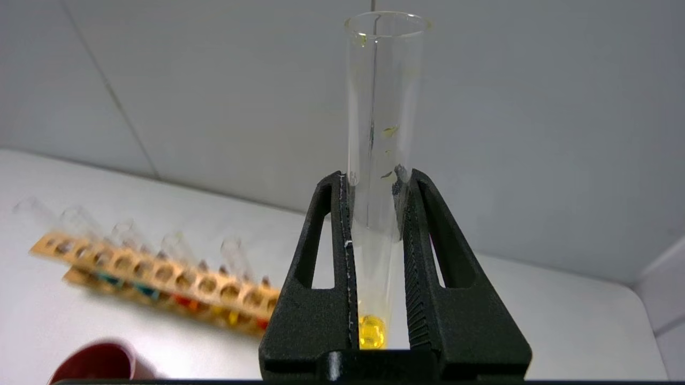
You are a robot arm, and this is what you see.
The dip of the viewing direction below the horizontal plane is 46°.
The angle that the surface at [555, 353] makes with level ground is 0°.
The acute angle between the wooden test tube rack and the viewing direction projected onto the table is 74°.
